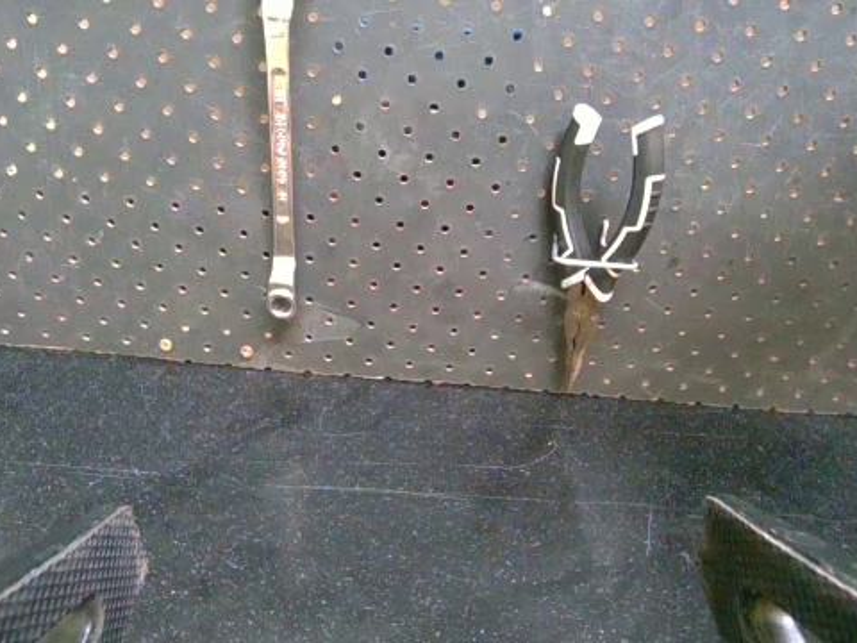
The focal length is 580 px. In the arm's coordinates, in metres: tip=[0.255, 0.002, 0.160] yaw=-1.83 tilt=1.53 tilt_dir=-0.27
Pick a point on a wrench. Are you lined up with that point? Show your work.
Wrench: at (277, 161)
Where the gripper would land if lowered vertically: below the image
Error right in the image ≈ -0.084 m
Error up in the image ≈ 0.244 m
Image right, in the arm's axes = (cos(yaw), sin(yaw)) = (cos(-1.83), sin(-1.83)) = (-0.256, -0.967)
Image up, in the arm's axes = (-sin(yaw), cos(yaw)) = (0.967, -0.256)
Move = error right * image right + error up * image up = -0.084 * (-0.256, -0.967) + 0.244 * (0.967, -0.256) = (0.257, 0.019) m
Target = tip + move = (0.255, 0.002) + (0.257, 0.019) = (0.512, 0.021) m
Length of the move = sqrt(0.257^2 + 0.019^2) = 0.258 m
Lined up (within 0.02 m)? 0.258 >= 0.02, so no
